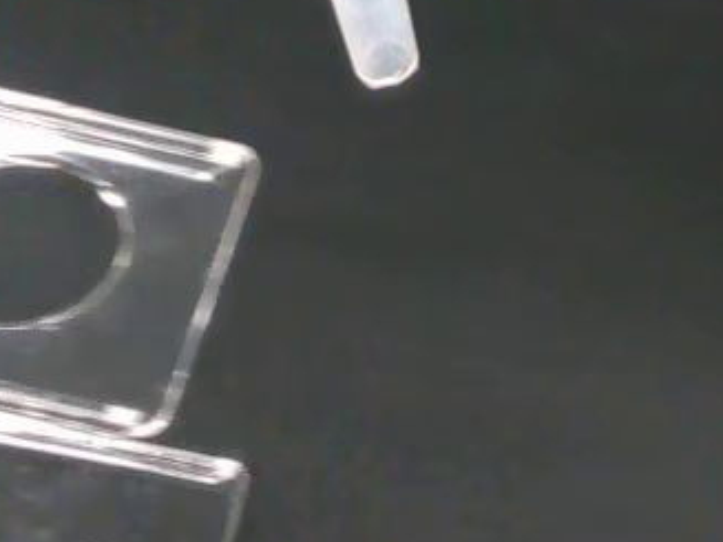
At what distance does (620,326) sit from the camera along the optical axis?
50.4cm

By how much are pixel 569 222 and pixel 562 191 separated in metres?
0.02

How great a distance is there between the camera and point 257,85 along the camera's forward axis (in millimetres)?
560

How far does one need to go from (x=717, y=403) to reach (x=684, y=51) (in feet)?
0.59

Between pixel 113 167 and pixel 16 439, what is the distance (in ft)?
0.55

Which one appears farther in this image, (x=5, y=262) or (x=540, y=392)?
(x=540, y=392)

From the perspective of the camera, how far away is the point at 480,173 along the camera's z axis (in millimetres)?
542

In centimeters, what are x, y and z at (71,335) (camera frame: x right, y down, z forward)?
(-6.1, 1.3, 28.6)

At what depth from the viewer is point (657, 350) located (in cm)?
49.9

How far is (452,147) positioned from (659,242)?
3.62 inches

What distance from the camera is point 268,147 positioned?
54.1 centimetres

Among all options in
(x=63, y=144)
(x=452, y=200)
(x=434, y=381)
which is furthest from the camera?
(x=452, y=200)

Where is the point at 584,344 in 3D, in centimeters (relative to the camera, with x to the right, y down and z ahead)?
(8.3, 2.7, 49.9)

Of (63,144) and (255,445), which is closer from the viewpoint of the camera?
(63,144)

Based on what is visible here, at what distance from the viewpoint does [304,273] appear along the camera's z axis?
19.97 inches

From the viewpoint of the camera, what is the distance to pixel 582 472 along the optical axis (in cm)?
46.8

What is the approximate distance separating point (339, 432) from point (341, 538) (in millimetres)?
39

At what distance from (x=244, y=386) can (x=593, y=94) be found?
0.674 ft

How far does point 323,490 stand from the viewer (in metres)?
0.46

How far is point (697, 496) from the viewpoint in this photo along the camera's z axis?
1.530 feet

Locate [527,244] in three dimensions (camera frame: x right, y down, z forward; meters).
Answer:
(0.065, -0.010, 0.523)

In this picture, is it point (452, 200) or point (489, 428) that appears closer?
point (489, 428)

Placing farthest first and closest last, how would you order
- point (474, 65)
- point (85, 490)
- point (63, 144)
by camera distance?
point (474, 65)
point (85, 490)
point (63, 144)
